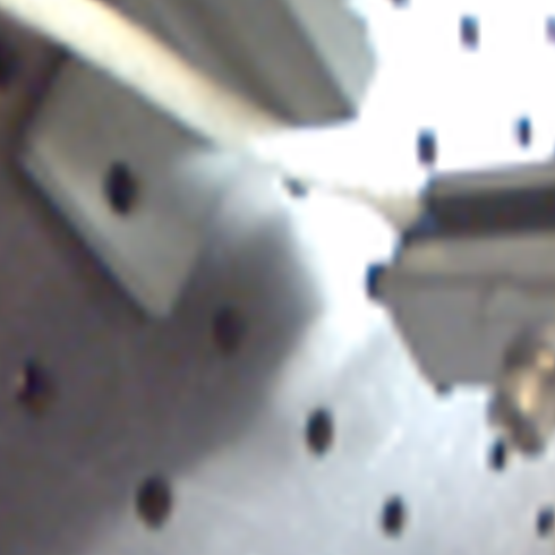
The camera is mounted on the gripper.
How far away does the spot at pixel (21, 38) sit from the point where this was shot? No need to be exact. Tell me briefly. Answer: Looks like 120 mm.
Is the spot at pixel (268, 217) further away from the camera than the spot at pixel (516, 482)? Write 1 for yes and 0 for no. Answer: 0
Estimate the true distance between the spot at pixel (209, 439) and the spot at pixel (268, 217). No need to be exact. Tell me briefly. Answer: Close to 29 mm.
